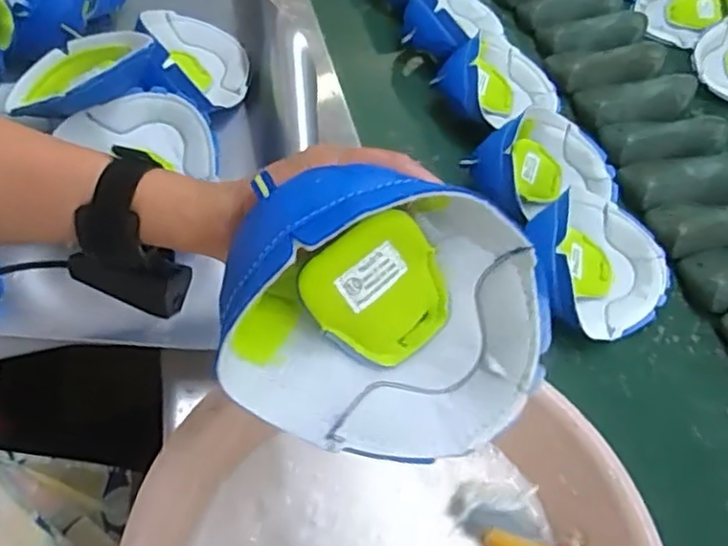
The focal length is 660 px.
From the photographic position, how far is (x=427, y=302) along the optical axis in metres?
0.350

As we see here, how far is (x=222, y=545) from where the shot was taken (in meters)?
0.459

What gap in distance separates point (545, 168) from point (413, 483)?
0.425m

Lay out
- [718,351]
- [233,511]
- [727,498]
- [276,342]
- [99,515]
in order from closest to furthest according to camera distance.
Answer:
[276,342]
[233,511]
[99,515]
[727,498]
[718,351]

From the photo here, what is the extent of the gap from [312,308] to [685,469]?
1.527ft

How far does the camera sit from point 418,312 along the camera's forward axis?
34.9 cm

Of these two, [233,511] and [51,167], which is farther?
[233,511]

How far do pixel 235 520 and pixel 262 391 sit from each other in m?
0.183

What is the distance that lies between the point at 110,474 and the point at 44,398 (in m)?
0.085

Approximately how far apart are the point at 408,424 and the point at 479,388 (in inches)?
1.77

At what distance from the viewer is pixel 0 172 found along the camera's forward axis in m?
0.366

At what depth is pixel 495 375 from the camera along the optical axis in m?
0.371

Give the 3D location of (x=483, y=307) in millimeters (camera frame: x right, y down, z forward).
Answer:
(66, 17, 367)

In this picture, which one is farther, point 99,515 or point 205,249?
point 99,515

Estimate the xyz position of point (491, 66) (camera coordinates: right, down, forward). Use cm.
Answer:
(17.4, -28.2, 87.1)

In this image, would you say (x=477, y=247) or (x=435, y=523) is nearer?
(x=477, y=247)

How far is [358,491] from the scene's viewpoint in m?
0.493

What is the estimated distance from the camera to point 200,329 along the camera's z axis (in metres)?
0.601

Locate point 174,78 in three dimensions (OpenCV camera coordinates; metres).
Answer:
(-0.205, -0.214, 0.704)

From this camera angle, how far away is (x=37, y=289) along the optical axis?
595 millimetres

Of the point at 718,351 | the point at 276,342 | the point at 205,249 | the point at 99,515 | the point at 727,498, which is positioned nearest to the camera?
the point at 276,342

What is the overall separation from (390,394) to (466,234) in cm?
9.4

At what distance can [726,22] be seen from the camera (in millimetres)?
970
